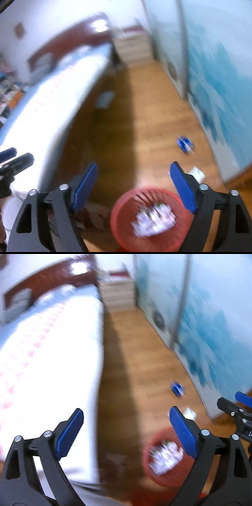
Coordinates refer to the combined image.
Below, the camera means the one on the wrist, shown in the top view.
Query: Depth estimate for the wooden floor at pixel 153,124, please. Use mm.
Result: About 875 millimetres.
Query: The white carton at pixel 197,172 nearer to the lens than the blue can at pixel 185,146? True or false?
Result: True.
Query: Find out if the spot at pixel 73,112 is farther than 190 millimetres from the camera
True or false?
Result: True.
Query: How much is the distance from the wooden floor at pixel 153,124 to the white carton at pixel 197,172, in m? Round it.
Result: About 0.47 metres.
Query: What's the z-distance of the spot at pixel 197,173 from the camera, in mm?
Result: About 550 millimetres.
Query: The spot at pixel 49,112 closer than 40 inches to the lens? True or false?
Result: True.
